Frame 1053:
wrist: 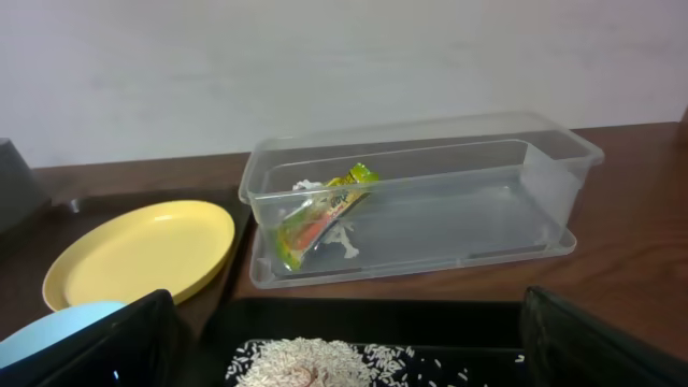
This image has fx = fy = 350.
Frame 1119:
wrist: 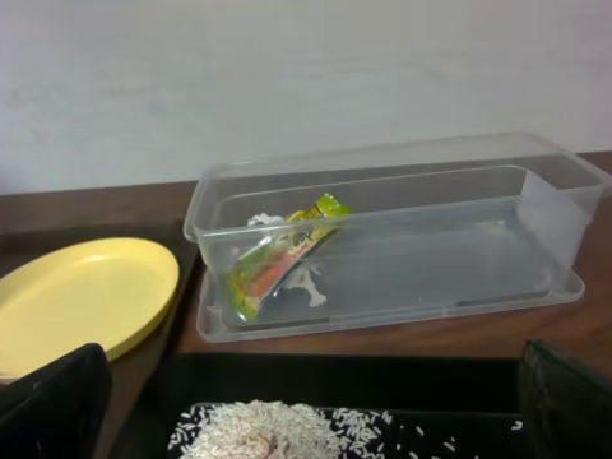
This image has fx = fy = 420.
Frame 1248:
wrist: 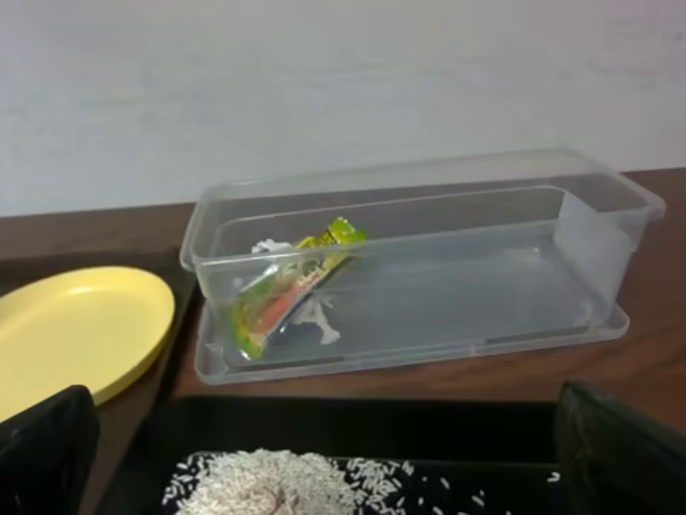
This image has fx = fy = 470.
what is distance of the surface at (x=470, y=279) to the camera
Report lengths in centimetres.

Approximately 41.6 cm.

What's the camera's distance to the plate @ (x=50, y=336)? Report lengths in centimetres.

It's roughly 37.7 cm from the lens.

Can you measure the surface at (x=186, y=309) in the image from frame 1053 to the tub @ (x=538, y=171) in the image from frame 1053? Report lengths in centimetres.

Just about 38.0 cm.

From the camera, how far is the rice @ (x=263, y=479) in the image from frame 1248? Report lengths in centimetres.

Estimated at 25.8 cm.

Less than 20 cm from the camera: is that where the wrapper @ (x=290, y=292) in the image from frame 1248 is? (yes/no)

No.

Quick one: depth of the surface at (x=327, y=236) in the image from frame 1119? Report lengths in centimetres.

Roughly 32.7 cm from the viewpoint.

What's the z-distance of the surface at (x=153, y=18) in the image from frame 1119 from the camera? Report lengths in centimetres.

I'd estimate 51.1 cm.

